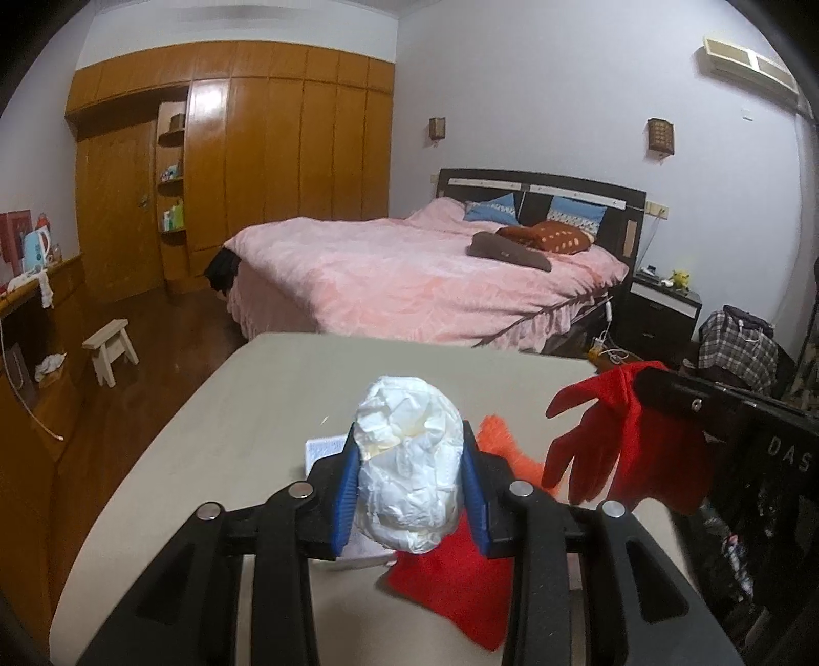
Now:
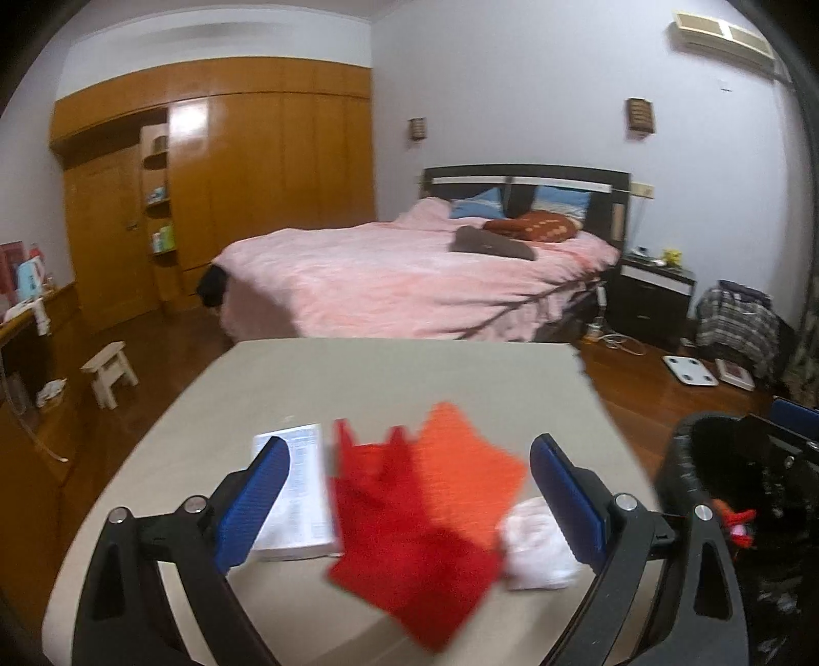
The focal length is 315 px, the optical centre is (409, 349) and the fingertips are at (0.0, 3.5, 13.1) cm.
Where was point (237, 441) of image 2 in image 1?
[272, 440]
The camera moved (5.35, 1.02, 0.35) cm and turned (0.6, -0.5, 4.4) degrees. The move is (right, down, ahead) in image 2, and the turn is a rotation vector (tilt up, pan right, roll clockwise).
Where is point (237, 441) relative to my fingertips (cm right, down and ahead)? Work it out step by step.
Match in image 1: (272, 440)
Lens distortion: too large to triangulate
Estimated depth ≈ 29.6 cm
Right of the camera ≈ -18.8 cm
Down from the camera ≈ 10.1 cm
Offset = (right, down, depth) − fingertips = (-18.8, 10.1, 29.6) − (0.0, 3.5, 13.1) = (-18.8, 6.6, 16.5) cm
Between the fingers? no
